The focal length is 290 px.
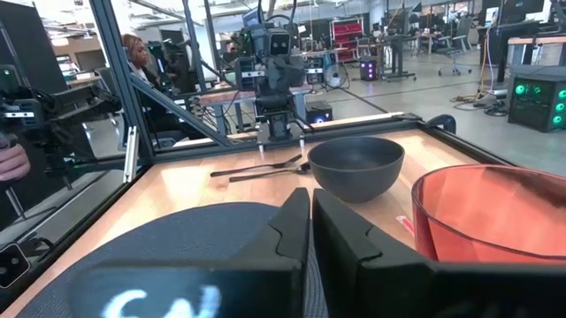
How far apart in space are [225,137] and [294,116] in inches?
8.03

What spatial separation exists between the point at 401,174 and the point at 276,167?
0.874 ft

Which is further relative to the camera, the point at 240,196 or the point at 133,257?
the point at 240,196

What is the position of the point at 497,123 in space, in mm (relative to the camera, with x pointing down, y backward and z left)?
(-324, -2774, -2113)

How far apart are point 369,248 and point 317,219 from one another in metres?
0.032

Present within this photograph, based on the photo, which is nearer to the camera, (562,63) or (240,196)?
(240,196)

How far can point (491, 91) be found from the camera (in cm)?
327.0

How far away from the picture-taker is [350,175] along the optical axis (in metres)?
0.414

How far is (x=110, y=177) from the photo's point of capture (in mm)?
750

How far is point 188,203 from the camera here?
55.2 cm

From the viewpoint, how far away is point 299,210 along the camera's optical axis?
8.3 cm

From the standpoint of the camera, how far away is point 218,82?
2334 millimetres

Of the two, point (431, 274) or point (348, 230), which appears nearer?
point (431, 274)

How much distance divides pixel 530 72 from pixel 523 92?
174mm

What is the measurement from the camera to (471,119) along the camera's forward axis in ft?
9.784

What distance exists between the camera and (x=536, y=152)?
6.976 feet

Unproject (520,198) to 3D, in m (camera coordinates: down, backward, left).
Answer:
(0.026, -0.176, -0.149)
